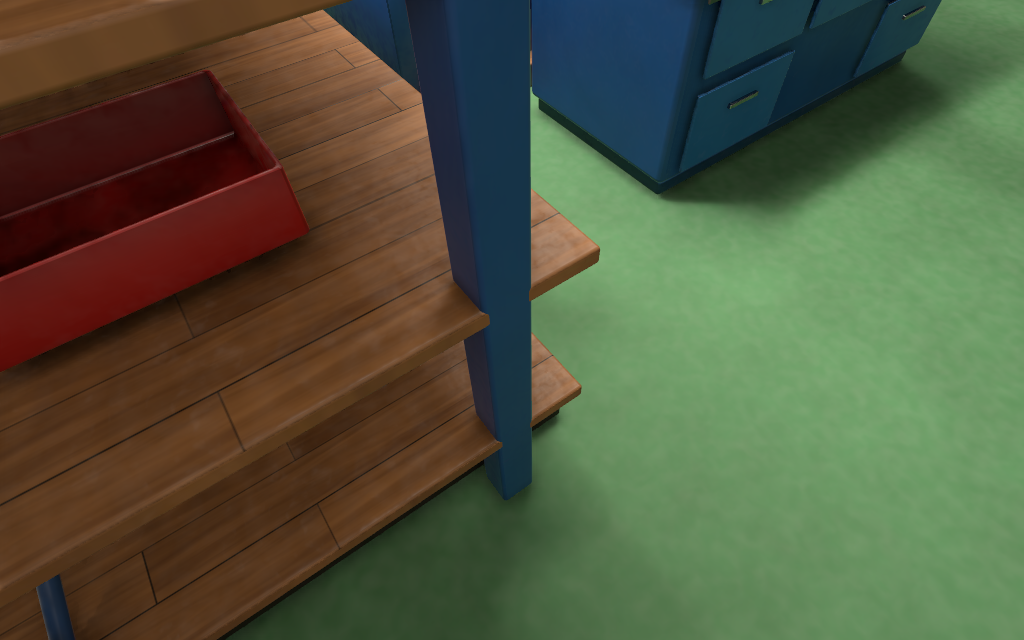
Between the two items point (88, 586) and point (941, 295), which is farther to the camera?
point (941, 295)

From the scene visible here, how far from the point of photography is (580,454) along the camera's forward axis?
5.398ft

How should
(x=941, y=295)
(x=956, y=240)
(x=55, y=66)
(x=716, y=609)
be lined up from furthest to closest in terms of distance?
1. (x=956, y=240)
2. (x=941, y=295)
3. (x=716, y=609)
4. (x=55, y=66)

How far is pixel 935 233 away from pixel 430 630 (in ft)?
7.52

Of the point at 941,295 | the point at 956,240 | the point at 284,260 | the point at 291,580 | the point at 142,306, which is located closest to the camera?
the point at 142,306

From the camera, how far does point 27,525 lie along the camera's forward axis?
69.9 cm

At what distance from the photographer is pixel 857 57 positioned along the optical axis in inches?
100.21

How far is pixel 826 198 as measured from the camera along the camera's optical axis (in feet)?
7.54

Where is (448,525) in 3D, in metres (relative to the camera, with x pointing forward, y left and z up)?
(1.531, 0.175, -0.567)

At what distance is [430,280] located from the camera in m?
0.93

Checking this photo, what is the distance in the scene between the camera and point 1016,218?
86.34 inches

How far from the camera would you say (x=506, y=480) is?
1449 mm

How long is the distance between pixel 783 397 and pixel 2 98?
1858 millimetres

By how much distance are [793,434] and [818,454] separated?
8.3 cm

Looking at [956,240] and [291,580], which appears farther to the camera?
[956,240]

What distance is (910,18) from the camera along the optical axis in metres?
2.55

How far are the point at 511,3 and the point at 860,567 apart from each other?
1.58 m

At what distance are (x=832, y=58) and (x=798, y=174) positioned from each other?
0.53m

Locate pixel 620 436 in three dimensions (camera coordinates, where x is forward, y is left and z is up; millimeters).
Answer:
(1677, -328, -352)

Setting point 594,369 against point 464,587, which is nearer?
point 464,587

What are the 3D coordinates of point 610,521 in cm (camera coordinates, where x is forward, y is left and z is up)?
(152.4, -27.1, -55.4)

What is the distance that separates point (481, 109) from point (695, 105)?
163.7 centimetres

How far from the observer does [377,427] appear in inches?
50.70
